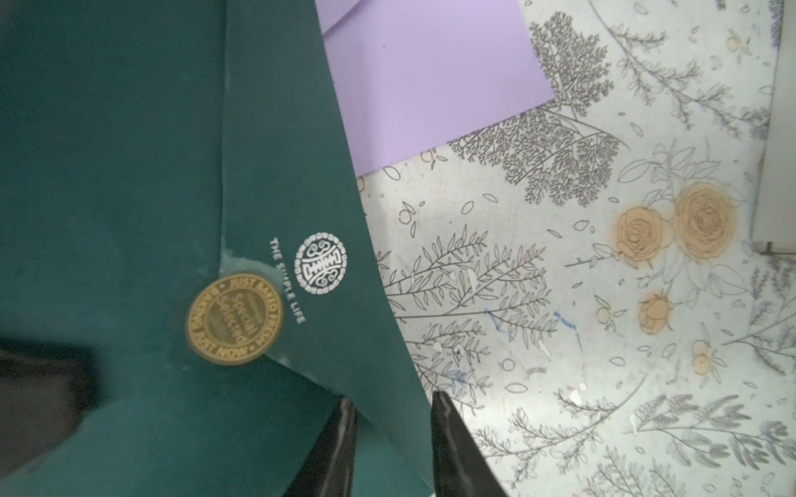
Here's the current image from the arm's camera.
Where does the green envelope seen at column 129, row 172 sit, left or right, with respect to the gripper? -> left
